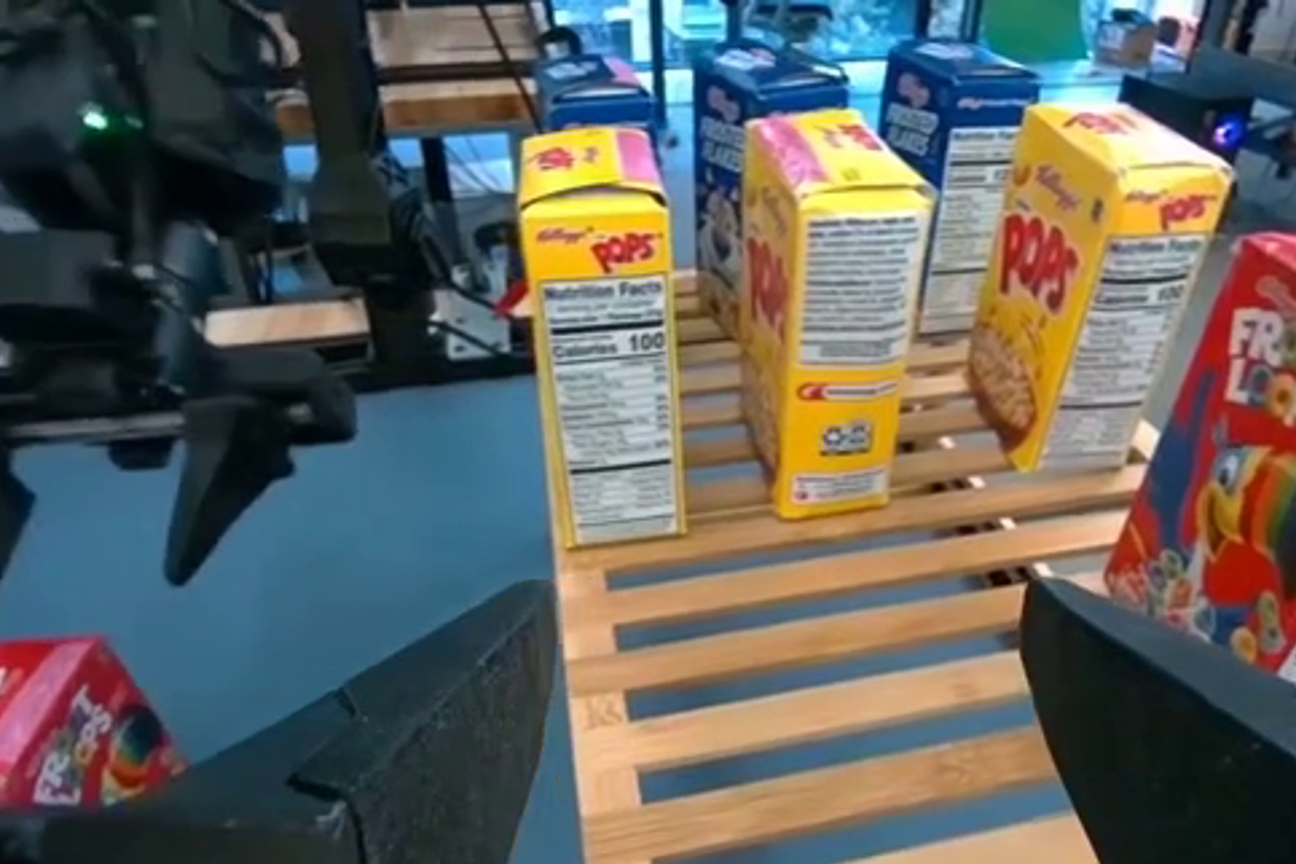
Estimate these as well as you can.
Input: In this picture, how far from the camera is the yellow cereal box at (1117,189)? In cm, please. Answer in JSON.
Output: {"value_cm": 27.6}
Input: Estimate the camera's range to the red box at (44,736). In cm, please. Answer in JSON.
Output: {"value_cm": 31.2}
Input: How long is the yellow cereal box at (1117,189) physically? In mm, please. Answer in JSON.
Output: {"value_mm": 133}
